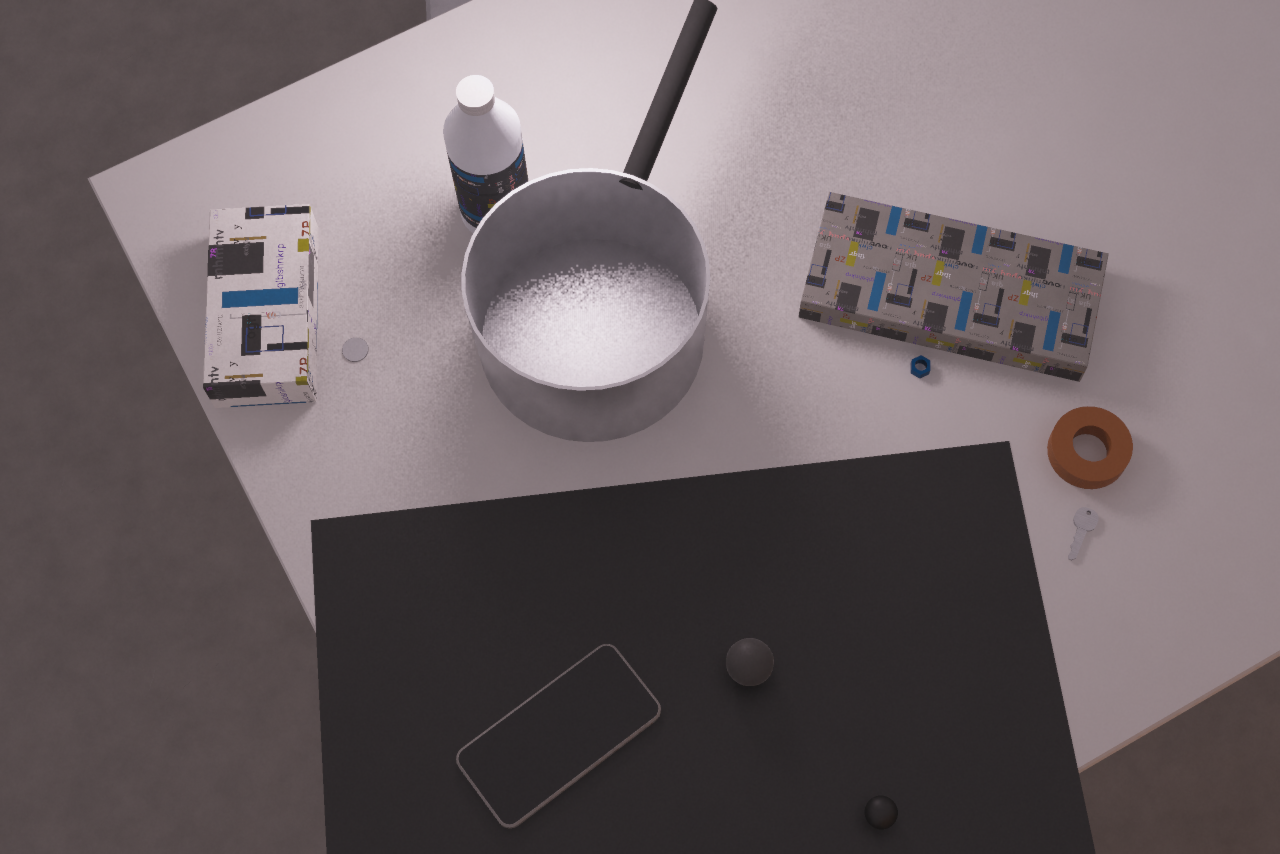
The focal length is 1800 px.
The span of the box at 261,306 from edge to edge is 0.1 meters.
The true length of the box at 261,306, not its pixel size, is 0.2 meters.
